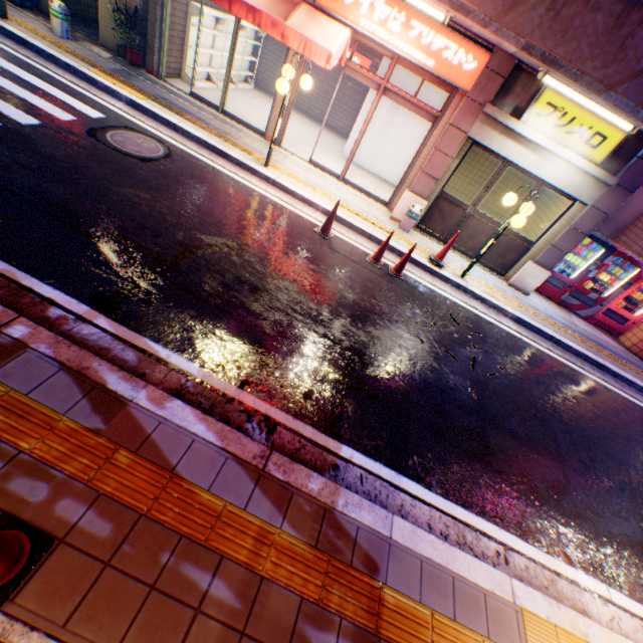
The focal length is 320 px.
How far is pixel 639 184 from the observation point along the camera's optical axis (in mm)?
7402

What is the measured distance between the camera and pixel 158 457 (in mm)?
2748

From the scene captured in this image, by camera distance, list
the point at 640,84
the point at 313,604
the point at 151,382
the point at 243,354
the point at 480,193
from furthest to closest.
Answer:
the point at 480,193, the point at 640,84, the point at 243,354, the point at 151,382, the point at 313,604

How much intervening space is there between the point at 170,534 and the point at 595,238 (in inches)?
446

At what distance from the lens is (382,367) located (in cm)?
505

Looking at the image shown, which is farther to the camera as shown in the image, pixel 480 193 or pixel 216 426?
pixel 480 193

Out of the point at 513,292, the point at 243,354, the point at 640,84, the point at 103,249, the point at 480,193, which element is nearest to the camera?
the point at 243,354

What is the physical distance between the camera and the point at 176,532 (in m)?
2.45

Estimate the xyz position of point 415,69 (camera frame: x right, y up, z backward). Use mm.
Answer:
(2311, 6192, -7910)

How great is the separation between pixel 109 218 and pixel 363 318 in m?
4.34

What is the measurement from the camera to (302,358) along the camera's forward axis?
450 centimetres

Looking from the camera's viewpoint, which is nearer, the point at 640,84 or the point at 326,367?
the point at 326,367

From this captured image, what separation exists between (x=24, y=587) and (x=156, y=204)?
208 inches

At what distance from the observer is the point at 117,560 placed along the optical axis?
2217 millimetres

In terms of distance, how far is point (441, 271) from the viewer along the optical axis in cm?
818

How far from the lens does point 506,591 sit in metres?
3.16

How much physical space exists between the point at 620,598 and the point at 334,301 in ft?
17.5

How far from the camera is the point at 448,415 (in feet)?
16.1

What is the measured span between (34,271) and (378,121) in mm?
11013

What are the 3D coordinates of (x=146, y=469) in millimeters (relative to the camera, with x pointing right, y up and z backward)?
(-1445, -1222, -2650)

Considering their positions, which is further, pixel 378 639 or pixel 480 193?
pixel 480 193

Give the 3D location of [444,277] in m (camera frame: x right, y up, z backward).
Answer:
(3.12, 1.11, -8.16)

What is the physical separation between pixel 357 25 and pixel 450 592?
401 inches
